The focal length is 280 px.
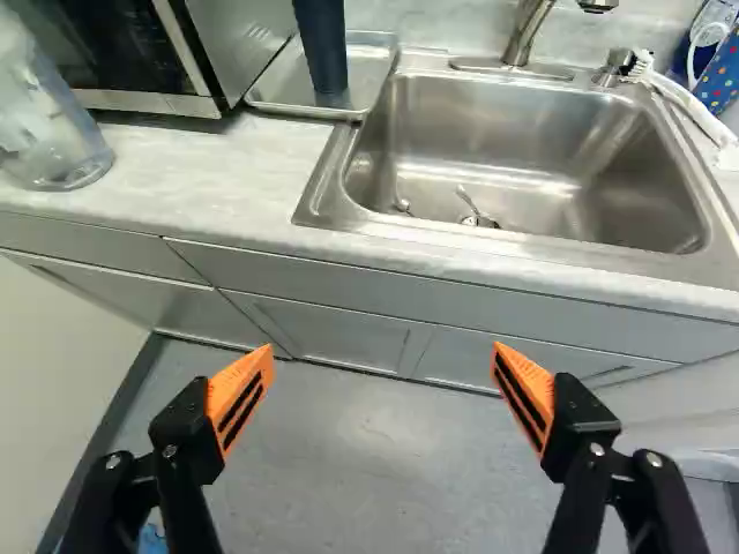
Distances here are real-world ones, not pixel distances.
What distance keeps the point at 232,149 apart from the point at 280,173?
10.9 cm

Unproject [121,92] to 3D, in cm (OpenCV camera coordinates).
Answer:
(-41.4, -31.2, 42.6)

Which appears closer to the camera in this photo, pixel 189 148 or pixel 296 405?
pixel 189 148

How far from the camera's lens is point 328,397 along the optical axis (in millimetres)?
1088

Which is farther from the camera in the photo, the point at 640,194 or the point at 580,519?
the point at 640,194

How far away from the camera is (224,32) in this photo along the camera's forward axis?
0.41 m

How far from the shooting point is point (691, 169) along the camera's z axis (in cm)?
43.2

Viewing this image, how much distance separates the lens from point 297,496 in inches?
36.82

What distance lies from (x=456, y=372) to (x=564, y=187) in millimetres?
580

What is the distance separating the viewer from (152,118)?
0.50 m

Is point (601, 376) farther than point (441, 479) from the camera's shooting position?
No

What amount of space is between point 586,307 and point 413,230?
0.844ft

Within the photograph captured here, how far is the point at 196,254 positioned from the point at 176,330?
32.55 inches

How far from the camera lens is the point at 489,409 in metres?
1.06

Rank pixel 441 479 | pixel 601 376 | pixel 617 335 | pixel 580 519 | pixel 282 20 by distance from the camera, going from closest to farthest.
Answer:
pixel 580 519 → pixel 617 335 → pixel 282 20 → pixel 601 376 → pixel 441 479

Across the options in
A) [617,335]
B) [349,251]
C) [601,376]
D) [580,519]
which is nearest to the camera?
[580,519]

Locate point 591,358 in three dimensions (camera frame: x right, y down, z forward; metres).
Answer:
(0.415, 0.140, 0.532)

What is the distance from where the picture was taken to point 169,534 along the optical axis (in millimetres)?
78

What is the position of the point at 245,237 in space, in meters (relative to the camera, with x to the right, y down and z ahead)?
(-0.184, -0.068, 0.377)

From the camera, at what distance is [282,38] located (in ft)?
1.85

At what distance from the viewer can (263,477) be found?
0.96 m

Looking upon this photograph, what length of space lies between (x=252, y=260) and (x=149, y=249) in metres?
0.19

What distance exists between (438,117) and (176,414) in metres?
0.72
